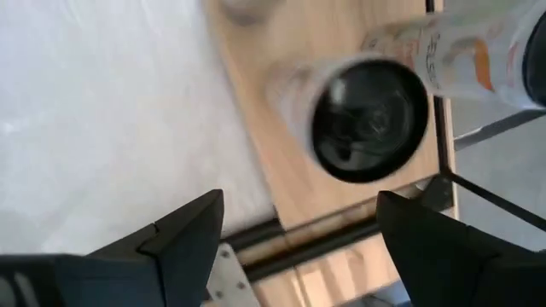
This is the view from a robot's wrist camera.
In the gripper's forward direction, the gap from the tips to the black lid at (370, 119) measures 1.8 cm.
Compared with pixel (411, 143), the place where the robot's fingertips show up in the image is lower.
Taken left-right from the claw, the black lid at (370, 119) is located 2.9 cm right.
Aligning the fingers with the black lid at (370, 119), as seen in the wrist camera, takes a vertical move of 2.9 cm up.
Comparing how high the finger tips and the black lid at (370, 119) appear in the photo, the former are lower.
